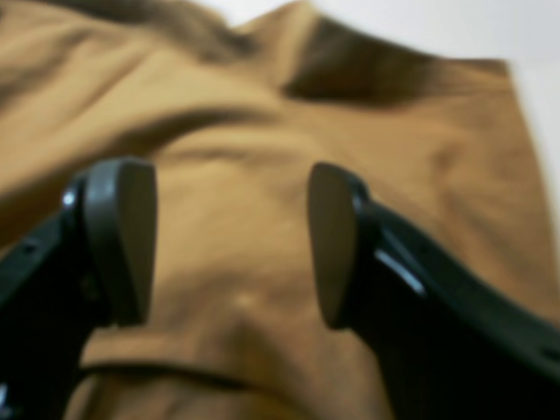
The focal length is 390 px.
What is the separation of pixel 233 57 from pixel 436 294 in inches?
7.05

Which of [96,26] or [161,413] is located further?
[96,26]

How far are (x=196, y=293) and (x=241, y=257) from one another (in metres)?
0.02

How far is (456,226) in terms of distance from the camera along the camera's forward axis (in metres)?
0.18

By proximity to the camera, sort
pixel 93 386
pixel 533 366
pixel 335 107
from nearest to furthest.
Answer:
pixel 533 366
pixel 93 386
pixel 335 107

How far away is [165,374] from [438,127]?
16.7cm

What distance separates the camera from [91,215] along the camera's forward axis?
7.7 centimetres

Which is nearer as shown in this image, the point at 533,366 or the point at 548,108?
the point at 533,366

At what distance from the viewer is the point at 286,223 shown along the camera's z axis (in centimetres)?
17.2

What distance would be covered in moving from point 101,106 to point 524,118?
0.21m

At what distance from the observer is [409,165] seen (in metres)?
0.19

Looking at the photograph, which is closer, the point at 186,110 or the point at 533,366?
the point at 533,366

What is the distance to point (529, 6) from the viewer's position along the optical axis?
232mm

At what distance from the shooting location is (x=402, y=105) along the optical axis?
20.5cm

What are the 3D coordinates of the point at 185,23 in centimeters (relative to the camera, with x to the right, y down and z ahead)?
(-5.3, -10.3, 21.5)

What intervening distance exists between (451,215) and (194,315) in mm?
117

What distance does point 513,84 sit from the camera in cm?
20.9

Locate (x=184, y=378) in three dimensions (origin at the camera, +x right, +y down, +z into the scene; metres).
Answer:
(-0.038, 0.067, 0.150)

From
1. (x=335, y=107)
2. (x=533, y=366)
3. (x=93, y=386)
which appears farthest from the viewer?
(x=335, y=107)

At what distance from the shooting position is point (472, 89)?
0.679 ft

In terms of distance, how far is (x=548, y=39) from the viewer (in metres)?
0.22

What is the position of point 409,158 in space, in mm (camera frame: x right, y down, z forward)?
(58, -23, 189)
